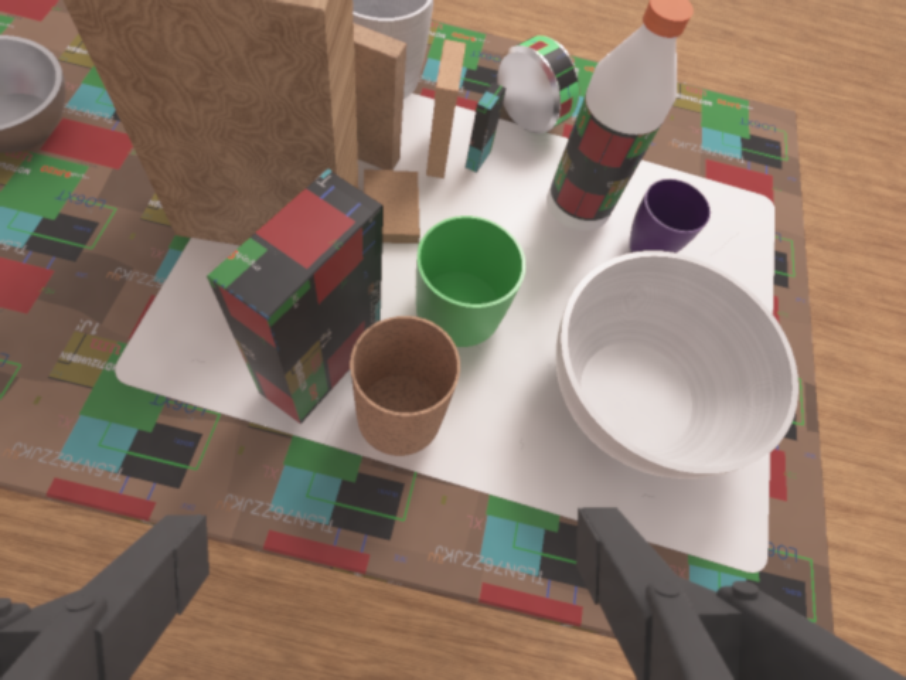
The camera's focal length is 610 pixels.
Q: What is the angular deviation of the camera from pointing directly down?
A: 27 degrees
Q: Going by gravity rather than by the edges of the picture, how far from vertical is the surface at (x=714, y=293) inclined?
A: 10 degrees
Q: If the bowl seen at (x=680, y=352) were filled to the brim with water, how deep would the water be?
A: 8.0 cm
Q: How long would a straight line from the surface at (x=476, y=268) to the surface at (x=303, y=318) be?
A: 21.4 cm
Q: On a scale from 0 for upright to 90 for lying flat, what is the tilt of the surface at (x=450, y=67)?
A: 90 degrees
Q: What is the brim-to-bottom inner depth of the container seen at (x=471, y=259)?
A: 7.2 cm
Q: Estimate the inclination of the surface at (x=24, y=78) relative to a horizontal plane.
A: 56 degrees
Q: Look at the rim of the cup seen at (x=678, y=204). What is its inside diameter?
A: 5.6 cm
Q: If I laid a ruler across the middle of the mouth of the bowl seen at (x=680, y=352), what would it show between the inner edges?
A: 16.5 cm
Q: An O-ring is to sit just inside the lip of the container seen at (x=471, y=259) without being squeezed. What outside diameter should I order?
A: 7.8 cm
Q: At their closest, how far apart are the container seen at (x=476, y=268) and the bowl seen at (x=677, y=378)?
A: 3.7 cm
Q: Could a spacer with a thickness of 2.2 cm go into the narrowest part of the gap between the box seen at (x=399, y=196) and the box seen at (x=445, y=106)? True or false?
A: false
